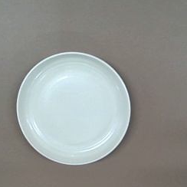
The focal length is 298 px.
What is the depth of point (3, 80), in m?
0.535
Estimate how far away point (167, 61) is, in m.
0.516
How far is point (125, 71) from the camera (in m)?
0.523
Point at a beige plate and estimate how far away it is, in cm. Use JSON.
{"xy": [74, 108], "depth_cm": 53.7}
